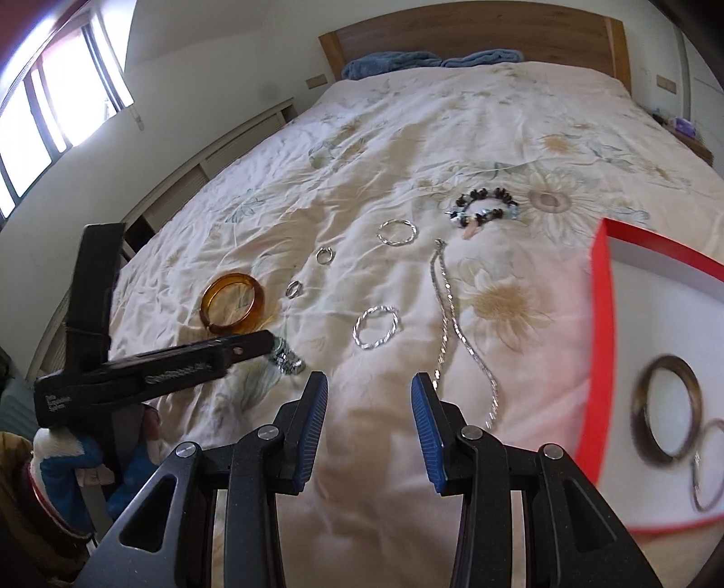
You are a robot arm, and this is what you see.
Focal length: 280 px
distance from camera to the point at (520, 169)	28.6 cm
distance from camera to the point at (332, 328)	23.2 cm
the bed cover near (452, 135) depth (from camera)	40.7 cm
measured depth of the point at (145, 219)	105.5 cm
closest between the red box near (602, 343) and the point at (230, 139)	the red box near (602, 343)
